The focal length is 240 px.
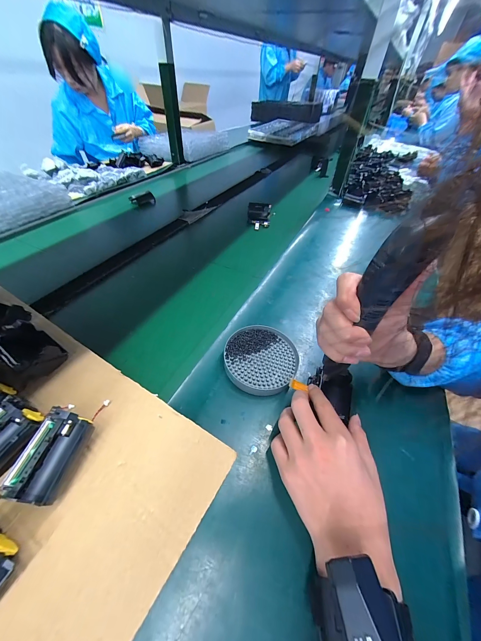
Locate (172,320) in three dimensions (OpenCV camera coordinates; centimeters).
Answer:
(-13.0, 0.0, 45.3)

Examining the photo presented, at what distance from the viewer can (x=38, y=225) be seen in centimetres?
65.1

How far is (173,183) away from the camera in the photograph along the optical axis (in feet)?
3.305

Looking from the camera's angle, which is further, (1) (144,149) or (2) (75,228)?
(1) (144,149)

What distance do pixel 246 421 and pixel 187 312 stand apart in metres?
0.238

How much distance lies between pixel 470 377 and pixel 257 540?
0.332 m

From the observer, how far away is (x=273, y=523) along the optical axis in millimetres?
245

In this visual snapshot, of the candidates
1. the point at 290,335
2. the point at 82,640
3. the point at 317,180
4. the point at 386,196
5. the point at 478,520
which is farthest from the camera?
the point at 317,180

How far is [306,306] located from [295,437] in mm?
275

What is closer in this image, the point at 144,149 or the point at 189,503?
the point at 189,503

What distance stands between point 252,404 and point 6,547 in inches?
9.85

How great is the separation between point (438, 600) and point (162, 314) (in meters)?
0.498

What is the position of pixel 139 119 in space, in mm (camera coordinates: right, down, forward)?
(-568, -1130, 1340)

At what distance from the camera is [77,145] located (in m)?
1.236

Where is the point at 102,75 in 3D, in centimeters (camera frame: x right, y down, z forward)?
(-67.1, -119.2, 116.0)

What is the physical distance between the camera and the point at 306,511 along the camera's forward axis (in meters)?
0.226

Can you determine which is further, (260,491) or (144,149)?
(144,149)

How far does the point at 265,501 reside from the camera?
0.258 metres

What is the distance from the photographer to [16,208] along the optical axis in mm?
604

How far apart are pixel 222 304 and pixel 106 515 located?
0.351 meters

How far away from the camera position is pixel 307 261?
1.904ft

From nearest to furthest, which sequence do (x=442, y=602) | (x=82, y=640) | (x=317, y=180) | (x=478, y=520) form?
(x=82, y=640), (x=442, y=602), (x=478, y=520), (x=317, y=180)

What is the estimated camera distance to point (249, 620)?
0.674 ft
